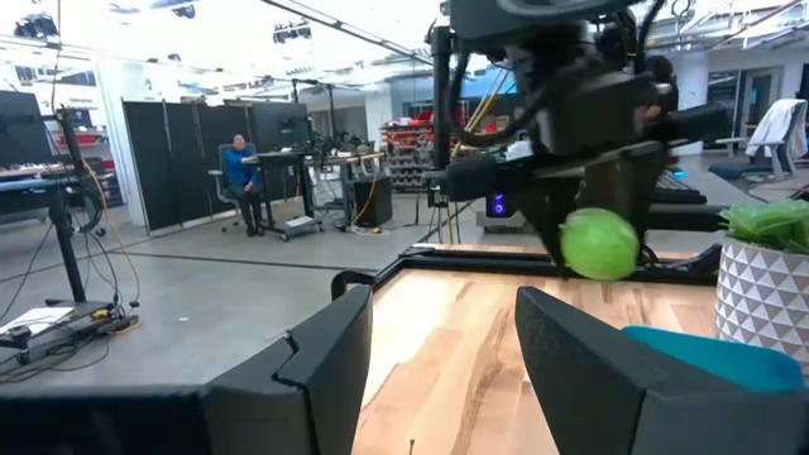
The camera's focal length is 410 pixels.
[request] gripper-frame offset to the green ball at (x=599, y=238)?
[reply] right by 106 mm, down by 33 mm, forward by 135 mm
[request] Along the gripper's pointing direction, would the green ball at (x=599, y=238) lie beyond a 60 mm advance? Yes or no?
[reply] yes
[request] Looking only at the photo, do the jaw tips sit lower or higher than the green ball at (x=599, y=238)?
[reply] lower
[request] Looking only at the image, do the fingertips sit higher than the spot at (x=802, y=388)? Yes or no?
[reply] yes
